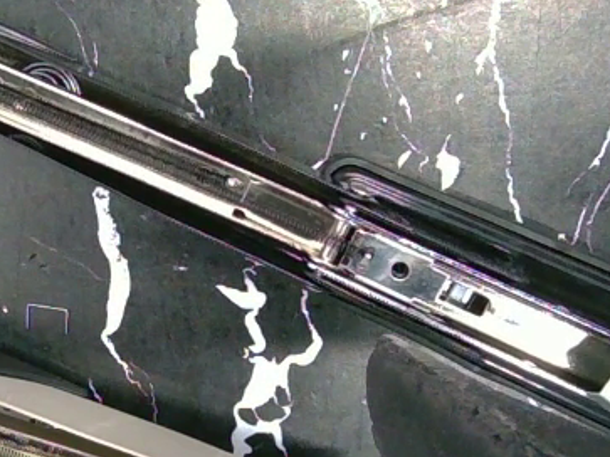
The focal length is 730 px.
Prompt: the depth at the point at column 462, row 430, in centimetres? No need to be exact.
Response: Close to 11 cm.

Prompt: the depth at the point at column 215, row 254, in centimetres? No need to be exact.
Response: Close to 20 cm.

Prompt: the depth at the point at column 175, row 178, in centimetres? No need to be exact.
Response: Close to 17 cm.

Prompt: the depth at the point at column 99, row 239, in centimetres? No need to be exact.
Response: Close to 20 cm.

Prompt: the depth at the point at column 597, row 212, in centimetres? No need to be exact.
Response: Close to 20 cm.

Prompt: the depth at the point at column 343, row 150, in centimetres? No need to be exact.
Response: Close to 19 cm.

